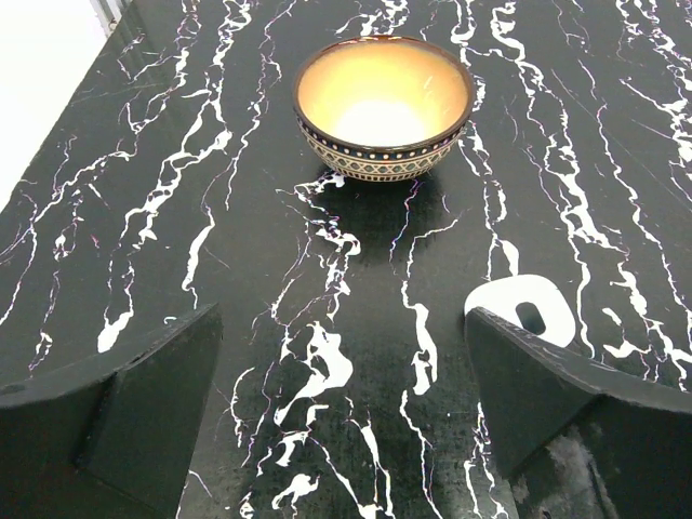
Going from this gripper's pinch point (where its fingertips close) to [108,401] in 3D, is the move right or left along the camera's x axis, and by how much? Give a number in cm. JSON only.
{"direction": "left", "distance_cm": 4.4}

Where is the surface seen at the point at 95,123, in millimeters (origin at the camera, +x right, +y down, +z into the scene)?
(-203, -113, 337)

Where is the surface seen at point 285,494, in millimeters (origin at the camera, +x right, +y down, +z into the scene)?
(-29, 109, 196)

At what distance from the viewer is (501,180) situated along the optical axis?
0.968ft

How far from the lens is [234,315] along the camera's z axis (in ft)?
0.80

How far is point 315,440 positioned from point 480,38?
1.223 ft

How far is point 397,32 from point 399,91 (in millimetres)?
141

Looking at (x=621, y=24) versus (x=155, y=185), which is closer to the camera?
(x=155, y=185)

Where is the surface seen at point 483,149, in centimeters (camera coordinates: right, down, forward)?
(10.1, -8.4, 31.1)

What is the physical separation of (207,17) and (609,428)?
0.48m

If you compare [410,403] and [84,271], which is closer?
[410,403]

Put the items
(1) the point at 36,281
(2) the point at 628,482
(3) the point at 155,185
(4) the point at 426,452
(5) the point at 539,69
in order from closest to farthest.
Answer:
(2) the point at 628,482 → (4) the point at 426,452 → (1) the point at 36,281 → (3) the point at 155,185 → (5) the point at 539,69

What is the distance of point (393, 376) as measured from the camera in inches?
8.83

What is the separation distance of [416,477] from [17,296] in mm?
255

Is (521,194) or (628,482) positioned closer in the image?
(628,482)

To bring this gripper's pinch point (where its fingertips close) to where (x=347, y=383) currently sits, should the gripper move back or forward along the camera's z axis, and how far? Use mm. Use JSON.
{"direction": "forward", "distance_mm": 74}

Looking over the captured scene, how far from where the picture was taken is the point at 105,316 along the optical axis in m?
0.25

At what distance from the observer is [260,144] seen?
0.32 meters

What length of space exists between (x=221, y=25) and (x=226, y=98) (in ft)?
0.38

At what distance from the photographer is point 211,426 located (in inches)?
8.39

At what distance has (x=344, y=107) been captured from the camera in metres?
0.29

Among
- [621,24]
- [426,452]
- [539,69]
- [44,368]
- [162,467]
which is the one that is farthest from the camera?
[621,24]

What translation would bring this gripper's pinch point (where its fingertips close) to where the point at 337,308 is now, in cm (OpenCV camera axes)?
(-0.4, 0.7, 9.7)

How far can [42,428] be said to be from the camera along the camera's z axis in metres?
0.06

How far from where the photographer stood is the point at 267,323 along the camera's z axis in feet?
0.79

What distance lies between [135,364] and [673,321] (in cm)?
27.3

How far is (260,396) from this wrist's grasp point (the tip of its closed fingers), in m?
0.10
